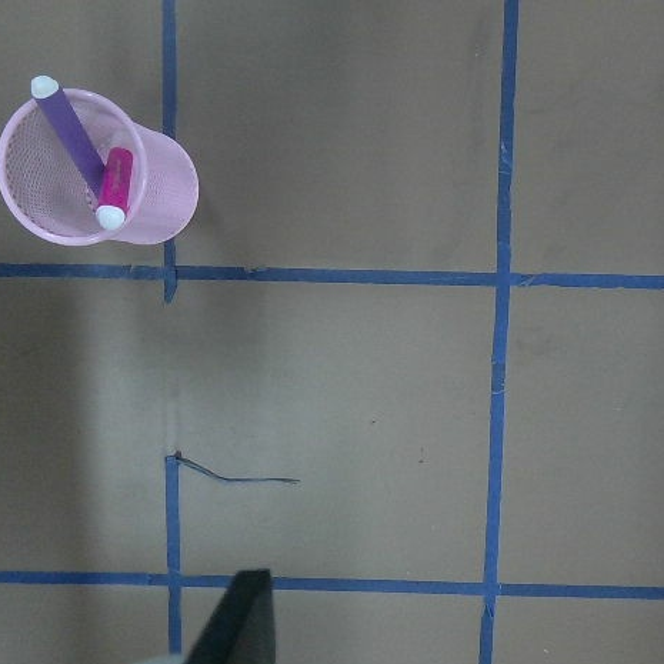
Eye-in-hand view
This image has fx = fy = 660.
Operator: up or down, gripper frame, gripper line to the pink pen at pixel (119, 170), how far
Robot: Up by 135 mm
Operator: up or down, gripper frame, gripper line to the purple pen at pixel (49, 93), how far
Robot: Up by 170 mm
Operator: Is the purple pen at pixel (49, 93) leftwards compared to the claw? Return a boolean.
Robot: True
